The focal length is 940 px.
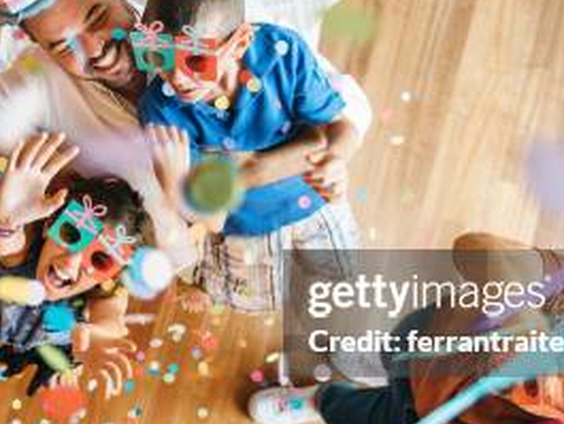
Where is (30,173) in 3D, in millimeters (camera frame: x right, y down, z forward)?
(-469, -71, 1723)

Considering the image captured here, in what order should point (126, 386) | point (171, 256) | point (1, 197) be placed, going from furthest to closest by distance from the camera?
point (126, 386), point (171, 256), point (1, 197)

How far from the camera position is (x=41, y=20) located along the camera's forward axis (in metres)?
1.51

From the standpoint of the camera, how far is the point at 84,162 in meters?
1.90

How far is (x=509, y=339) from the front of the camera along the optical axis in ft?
5.86

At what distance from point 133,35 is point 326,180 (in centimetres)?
50

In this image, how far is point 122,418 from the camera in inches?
96.4

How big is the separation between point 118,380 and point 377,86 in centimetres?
110

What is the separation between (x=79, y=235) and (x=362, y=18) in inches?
50.0

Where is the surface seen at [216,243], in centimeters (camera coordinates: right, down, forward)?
(-15, 7, 208)

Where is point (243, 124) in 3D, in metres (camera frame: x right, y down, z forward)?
(-0.07, -0.16, 1.73)

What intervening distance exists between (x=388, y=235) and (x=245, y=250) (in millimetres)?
687

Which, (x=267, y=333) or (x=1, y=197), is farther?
(x=267, y=333)

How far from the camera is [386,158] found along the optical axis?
267 cm

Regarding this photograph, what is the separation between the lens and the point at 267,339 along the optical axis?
99.9 inches

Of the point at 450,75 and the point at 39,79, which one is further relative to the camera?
the point at 450,75

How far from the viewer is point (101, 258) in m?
1.81

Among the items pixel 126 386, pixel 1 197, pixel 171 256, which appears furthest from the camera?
pixel 126 386

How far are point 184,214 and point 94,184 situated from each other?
19cm

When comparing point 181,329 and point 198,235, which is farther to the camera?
point 181,329

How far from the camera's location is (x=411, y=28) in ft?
8.94

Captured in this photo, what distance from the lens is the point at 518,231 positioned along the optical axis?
273 cm

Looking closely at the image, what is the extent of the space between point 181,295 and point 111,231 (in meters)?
0.74
